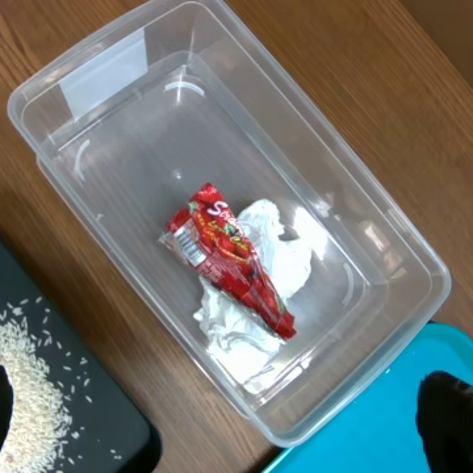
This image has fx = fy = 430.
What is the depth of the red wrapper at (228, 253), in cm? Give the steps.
Physical size: about 12.3 cm
Endpoints: (184, 208), (293, 318)
Apparent size = sqrt((293 - 184)^2 + (318 - 208)^2) = 155 px
Distance = focal length * physical size / apparent size = 430 * 12.3 / 155 = 34.1 cm
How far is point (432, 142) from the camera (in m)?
0.462
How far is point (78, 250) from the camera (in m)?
0.387
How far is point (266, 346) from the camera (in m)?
0.347
